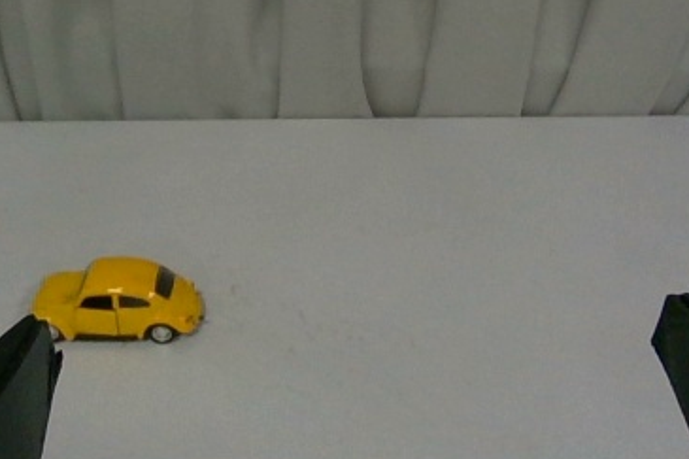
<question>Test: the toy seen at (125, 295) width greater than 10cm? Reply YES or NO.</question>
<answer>NO.</answer>
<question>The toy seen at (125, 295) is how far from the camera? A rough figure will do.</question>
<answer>41cm.</answer>
